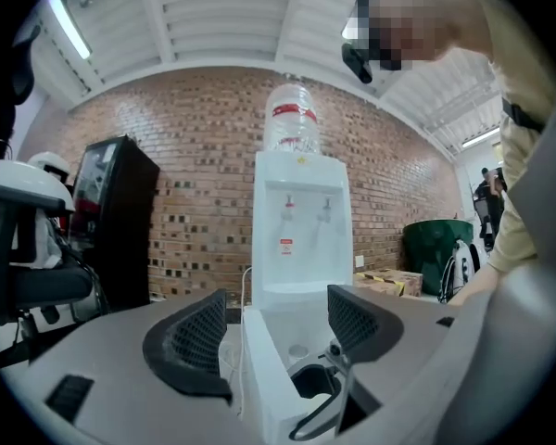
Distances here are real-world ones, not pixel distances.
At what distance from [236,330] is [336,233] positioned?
0.862 metres

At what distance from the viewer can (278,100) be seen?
0.492 meters

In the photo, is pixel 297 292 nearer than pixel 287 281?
Yes

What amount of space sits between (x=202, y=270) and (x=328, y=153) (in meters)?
1.328

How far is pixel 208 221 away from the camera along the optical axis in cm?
85.8

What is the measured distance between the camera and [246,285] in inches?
34.18

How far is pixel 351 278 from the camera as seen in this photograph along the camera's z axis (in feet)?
1.252

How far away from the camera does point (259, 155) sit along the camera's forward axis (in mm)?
378

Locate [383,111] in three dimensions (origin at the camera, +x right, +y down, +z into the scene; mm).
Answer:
(1569, -1647, 1439)

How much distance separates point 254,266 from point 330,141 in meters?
1.272

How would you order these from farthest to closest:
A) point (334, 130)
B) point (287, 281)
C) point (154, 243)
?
point (334, 130) > point (154, 243) > point (287, 281)

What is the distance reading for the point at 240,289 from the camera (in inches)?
33.50

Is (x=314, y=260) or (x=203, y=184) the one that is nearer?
(x=314, y=260)

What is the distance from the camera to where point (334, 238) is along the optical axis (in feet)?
1.335

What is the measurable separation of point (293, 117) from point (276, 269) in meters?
0.548

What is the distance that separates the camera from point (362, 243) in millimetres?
1075

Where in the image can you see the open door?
[267, 391]

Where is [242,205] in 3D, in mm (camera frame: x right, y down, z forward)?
(-238, -114, 913)
